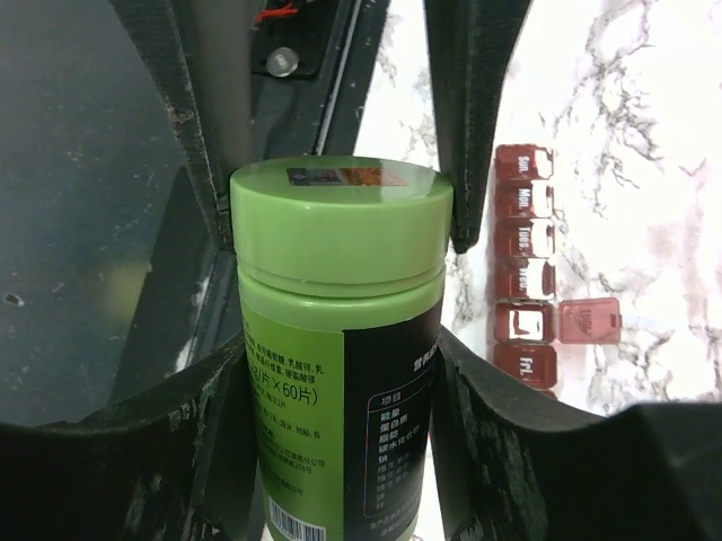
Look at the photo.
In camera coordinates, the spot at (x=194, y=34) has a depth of 7.6 centimetres.
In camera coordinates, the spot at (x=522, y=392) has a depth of 8.6 centimetres.
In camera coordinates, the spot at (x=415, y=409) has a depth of 10.6 centimetres.
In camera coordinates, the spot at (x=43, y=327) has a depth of 39.7 centimetres.
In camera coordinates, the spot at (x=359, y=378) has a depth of 9.2 centimetres.
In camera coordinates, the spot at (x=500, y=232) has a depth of 31.1 centimetres.
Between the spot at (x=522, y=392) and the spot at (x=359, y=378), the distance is 3.3 centimetres.
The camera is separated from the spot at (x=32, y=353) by 39.4 centimetres.
